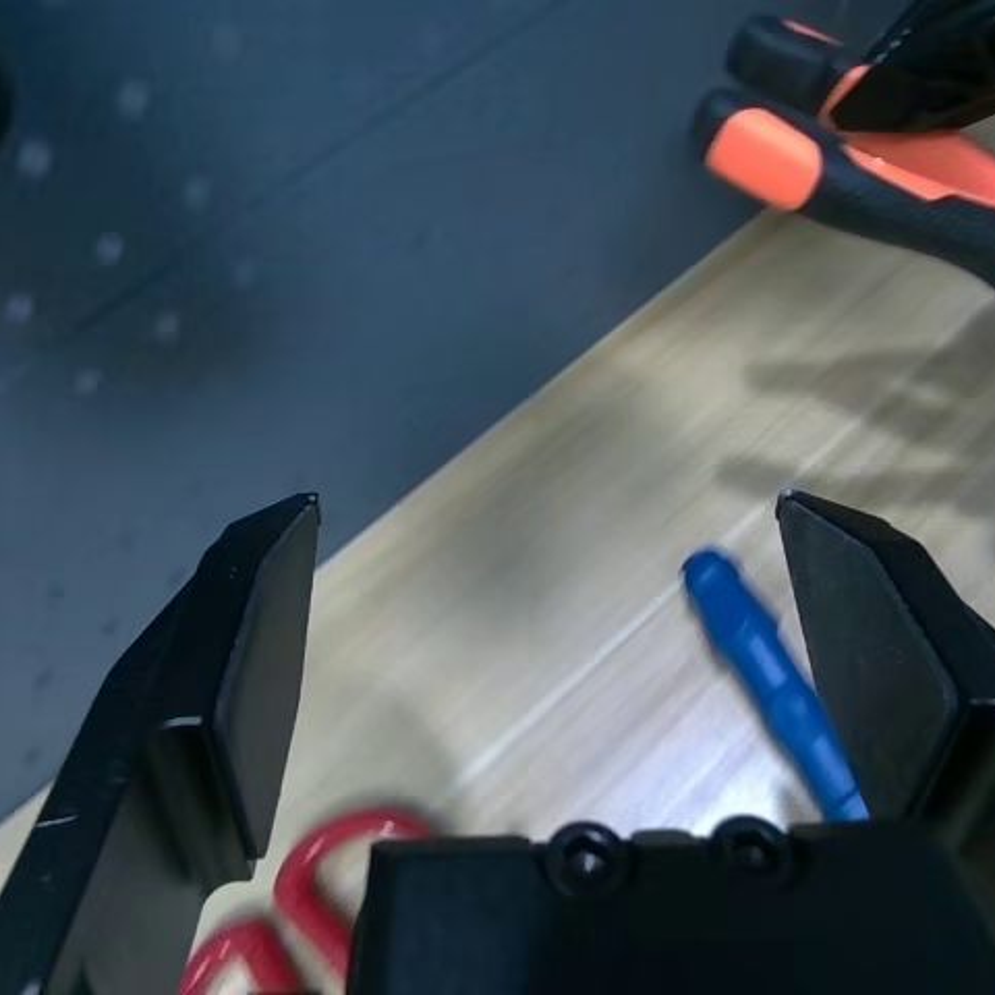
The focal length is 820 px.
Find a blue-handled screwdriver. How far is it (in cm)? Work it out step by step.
Location: (738, 622)
Endpoints: (755, 702), (798, 674)
Apparent size = √((798 − 755)² + (702 − 674)²) = 51 px
Physical size ≈ 1.6 cm
Distance from the camera = focal length × physical size ÷ apparent size = 820 × 1.6 ÷ 51 = 25.7 cm
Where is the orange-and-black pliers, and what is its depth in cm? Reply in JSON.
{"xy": [935, 195], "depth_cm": 16.8}
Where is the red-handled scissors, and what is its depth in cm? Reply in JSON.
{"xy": [253, 944], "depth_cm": 24.9}
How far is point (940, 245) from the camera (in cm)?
17.1
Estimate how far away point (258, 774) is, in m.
0.090
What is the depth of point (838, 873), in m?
0.061
